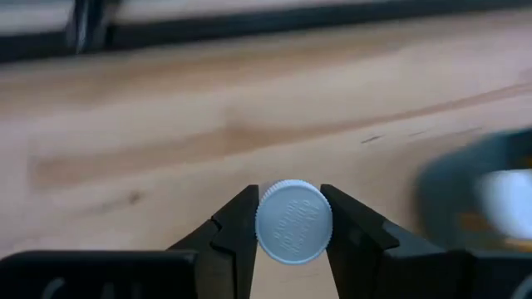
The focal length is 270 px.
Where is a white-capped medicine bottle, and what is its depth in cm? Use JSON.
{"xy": [293, 222], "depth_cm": 8.4}
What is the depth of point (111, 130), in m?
0.19
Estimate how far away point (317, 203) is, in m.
0.09
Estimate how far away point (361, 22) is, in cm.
25.0
